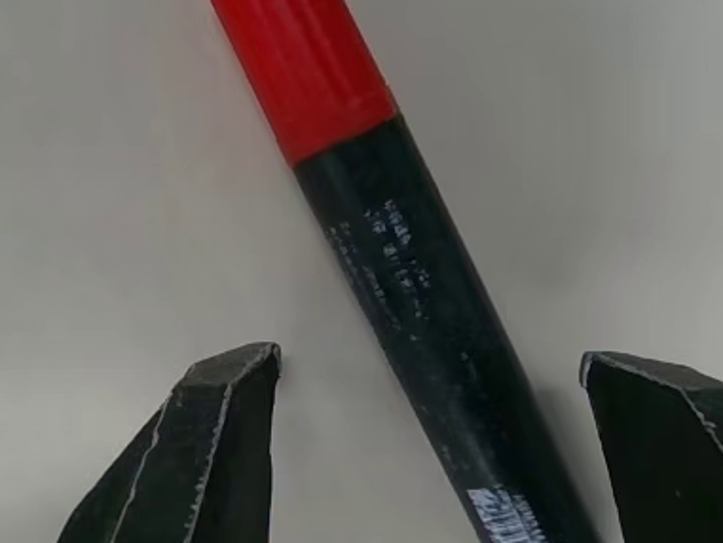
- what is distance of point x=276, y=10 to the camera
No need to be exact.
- The camera is 10 cm from point x=276, y=10.
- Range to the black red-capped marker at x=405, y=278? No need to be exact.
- 11 cm from the camera.
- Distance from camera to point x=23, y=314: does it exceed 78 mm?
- yes
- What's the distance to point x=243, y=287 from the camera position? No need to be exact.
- It's roughly 11 cm from the lens.
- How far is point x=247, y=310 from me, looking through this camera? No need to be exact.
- 11 cm, roughly.
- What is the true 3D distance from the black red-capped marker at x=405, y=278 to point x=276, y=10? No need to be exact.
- Approximately 4 cm.
